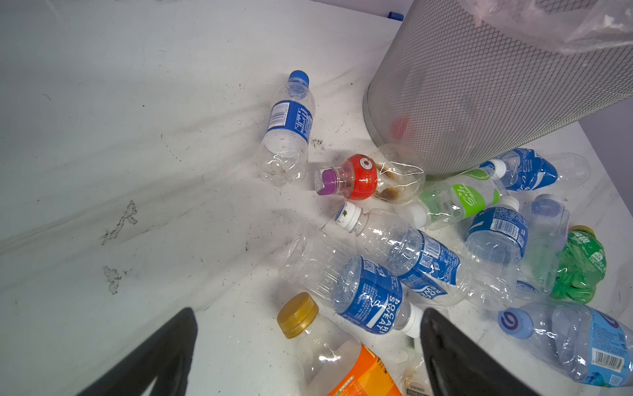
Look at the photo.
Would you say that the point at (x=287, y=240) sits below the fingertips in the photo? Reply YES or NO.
NO.

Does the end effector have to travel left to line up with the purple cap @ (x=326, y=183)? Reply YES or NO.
NO.

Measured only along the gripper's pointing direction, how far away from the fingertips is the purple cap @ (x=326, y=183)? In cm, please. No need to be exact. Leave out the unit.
19

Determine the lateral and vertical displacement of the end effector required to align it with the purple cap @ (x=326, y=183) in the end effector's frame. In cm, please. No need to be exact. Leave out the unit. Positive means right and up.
(2, -2)

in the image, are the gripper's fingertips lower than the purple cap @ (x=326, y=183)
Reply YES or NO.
YES.

